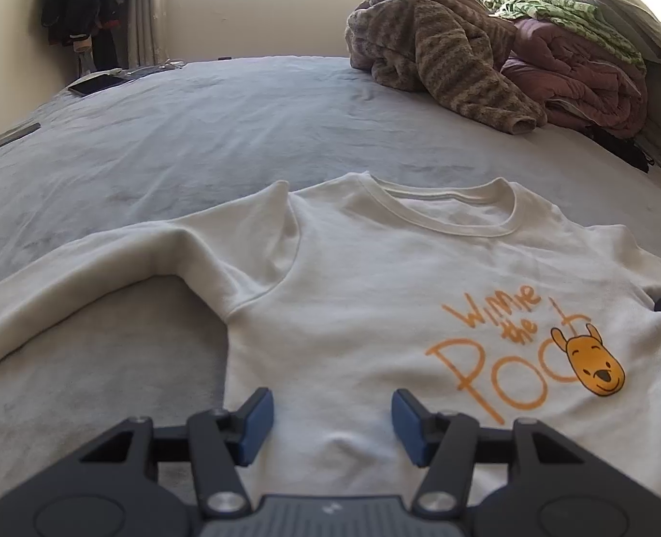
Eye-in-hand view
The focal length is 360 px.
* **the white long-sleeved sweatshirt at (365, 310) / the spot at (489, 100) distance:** 60.4 cm
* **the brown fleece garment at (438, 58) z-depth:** 62.1 cm
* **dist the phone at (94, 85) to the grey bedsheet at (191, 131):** 94.6 cm
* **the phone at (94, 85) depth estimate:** 96.2 cm
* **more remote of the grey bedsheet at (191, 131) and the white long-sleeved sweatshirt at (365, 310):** the grey bedsheet
